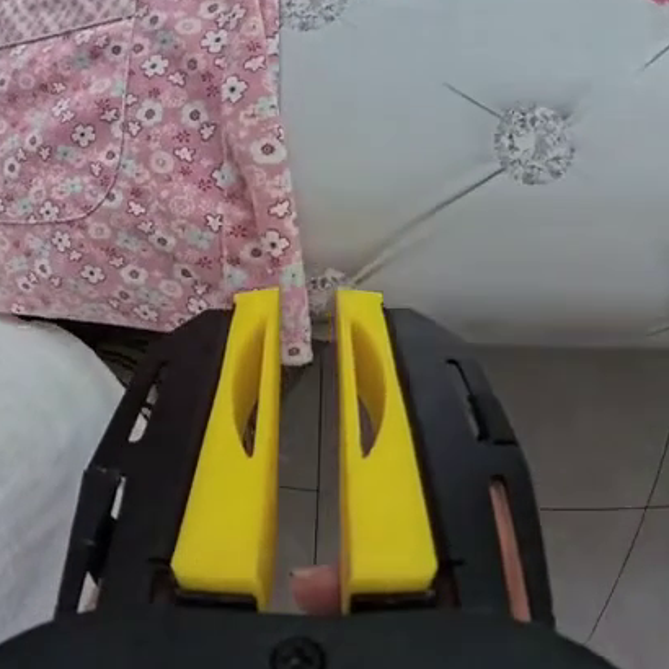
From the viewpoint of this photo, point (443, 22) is 15.0 cm away.
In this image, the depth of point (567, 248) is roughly 16.6 cm.
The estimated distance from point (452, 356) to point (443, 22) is 13.6 cm.
